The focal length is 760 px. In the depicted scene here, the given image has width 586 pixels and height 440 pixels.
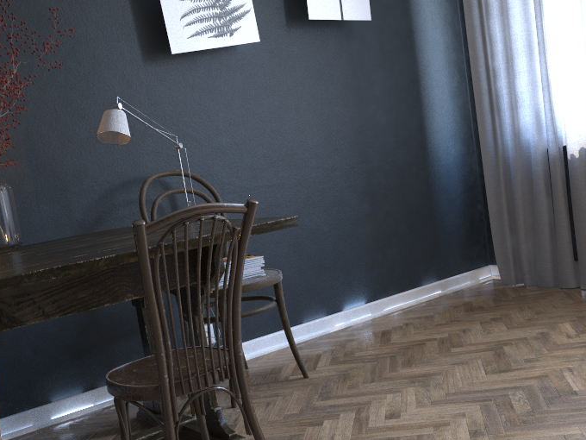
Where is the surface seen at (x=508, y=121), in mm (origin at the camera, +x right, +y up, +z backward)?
(1152, 524, -4122)

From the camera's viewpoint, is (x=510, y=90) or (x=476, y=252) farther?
(x=476, y=252)

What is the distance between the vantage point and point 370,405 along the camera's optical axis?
265cm

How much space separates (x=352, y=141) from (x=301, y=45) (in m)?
0.55

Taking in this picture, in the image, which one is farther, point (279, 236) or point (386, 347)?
point (279, 236)

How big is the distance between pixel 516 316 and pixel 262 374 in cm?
125

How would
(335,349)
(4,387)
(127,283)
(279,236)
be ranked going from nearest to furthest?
(127,283) < (4,387) < (335,349) < (279,236)

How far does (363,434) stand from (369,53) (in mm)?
2311

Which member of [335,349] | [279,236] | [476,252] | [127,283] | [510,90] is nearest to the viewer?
[127,283]

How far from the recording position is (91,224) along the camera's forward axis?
316 centimetres

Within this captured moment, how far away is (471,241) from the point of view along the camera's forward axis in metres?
4.54

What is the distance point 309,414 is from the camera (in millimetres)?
2647

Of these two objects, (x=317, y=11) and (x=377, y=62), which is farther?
(x=377, y=62)

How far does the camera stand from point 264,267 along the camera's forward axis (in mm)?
3660

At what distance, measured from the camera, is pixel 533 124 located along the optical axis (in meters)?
4.00

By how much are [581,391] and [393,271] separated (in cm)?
176

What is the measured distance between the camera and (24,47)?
3.03 m

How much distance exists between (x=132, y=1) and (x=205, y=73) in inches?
17.1

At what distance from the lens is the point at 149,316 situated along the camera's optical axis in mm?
1762

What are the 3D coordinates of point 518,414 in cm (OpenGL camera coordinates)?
(70, -61, -235)

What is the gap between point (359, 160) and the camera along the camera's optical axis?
4.03 meters

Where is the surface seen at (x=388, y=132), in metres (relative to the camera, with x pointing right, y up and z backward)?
(0.51, 0.47, -4.16)

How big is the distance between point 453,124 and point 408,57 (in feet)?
1.62
